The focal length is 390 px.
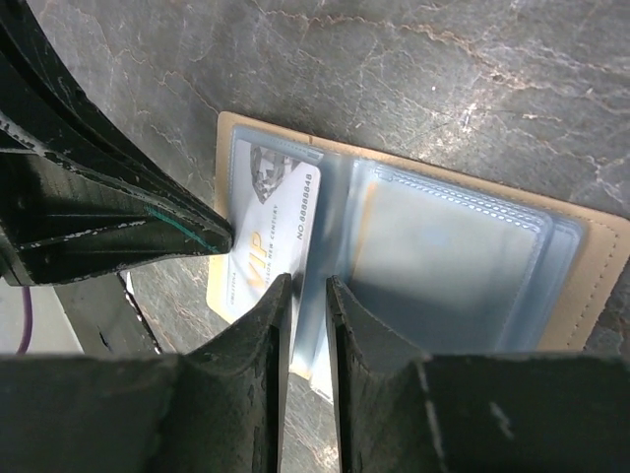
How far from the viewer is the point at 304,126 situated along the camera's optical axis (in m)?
0.153

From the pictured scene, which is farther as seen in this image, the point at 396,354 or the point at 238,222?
the point at 238,222

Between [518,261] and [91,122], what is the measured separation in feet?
0.494

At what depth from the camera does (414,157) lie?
0.128 metres

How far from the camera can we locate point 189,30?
0.187 meters

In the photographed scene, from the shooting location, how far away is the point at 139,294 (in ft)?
0.881

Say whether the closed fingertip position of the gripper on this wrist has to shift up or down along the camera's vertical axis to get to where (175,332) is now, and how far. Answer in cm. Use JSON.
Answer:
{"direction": "down", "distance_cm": 4.3}

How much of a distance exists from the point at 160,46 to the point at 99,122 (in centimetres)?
8.3

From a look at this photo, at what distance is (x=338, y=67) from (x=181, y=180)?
113 mm

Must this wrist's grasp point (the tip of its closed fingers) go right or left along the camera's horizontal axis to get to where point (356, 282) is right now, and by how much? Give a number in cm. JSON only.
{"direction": "right", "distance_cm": 1.8}

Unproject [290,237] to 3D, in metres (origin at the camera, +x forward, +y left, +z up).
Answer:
(0.155, 0.009, 0.000)

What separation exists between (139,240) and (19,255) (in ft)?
0.137

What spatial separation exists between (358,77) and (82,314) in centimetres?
31.8

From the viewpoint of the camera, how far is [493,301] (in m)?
0.115

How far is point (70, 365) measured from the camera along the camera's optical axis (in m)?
0.034

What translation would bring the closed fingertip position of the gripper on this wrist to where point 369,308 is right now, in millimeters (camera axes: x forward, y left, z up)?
(-9, -23, -8)

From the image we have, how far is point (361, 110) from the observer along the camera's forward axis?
0.448ft

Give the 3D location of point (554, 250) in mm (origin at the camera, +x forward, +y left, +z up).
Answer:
(104, -66, -3)

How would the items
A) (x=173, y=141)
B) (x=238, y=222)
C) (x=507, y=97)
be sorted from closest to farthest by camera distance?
1. (x=507, y=97)
2. (x=238, y=222)
3. (x=173, y=141)

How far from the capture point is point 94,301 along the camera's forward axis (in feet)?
1.026

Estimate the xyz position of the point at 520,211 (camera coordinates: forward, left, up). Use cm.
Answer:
(10.6, -5.7, 0.7)

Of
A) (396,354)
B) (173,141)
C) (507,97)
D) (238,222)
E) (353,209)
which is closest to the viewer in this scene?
(396,354)

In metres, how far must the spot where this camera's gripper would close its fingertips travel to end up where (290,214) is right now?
0.028

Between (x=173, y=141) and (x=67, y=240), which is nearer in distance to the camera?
(x=67, y=240)

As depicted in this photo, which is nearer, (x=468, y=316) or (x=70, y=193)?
(x=468, y=316)

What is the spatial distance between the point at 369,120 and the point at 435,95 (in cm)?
2.4

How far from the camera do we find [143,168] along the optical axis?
5.96 inches
